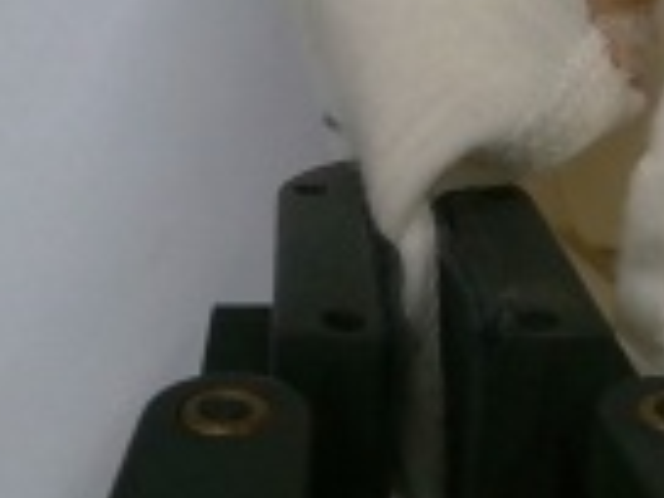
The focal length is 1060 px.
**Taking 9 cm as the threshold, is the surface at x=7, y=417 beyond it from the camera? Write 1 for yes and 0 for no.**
1

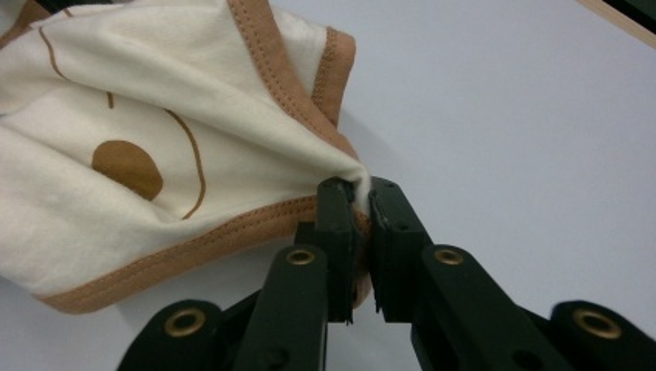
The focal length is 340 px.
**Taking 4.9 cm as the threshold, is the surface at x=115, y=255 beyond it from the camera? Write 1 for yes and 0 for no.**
1

